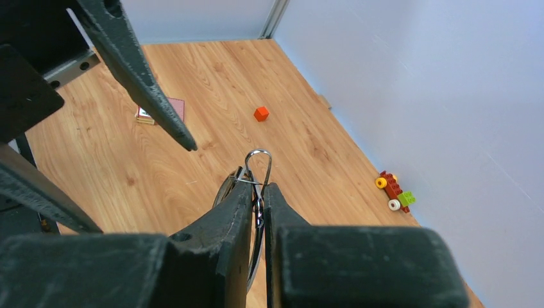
Compute the depth difference, the surface at <415, 34> minus the surface at <99, 188>. [centimetres]
17.4

If I'm looking through this camera, how far away is the surface at <469, 59>? [centimetres]
56.4

How far back from the lens is the surface at <301, 274>? [centimetres]
3.0

From where the camera stands, is the surface at <503, 87> or the surface at <172, 128> closer?
surface at <172, 128>

Tell me the distance from the viewpoint to the surface at <435, 211>. [centimetres]
69.5

Kindly provide the distance between the surface at <172, 128> and the surface at <415, 34>. [centimetres]
66.5

